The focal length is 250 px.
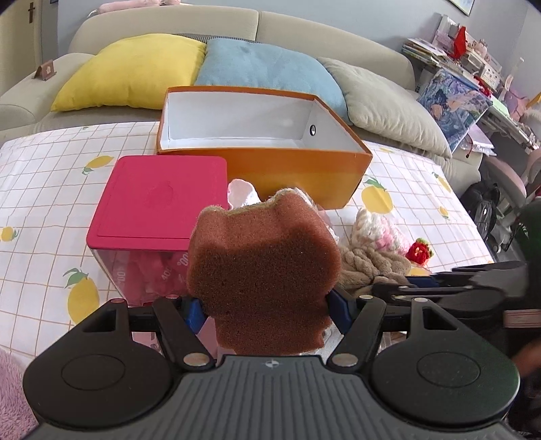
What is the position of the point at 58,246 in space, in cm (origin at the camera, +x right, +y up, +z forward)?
(-29.0, -2.8, 25.2)

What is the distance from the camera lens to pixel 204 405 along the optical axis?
4.3cm

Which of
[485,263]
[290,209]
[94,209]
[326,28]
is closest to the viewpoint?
[290,209]

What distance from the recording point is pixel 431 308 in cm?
8.0

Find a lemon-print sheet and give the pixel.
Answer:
(44, 176)

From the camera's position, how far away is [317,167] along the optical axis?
1.049ft

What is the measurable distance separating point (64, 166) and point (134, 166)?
11.53 inches

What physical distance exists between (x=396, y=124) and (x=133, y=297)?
721 millimetres

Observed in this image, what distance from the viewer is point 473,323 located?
0.342 ft

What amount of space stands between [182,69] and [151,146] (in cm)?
24.5

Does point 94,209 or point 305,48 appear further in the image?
point 305,48

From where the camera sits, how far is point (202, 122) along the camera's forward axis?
0.434m

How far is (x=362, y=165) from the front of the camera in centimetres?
34.3

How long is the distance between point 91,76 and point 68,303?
1.847 ft

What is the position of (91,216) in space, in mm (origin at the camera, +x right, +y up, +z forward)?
(-261, 14, 297)

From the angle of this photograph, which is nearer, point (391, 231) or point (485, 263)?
point (391, 231)

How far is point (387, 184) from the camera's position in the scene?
50.3 centimetres

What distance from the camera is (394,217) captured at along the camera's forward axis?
0.428 m

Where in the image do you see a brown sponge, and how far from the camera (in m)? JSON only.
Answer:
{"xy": [267, 271], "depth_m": 0.102}
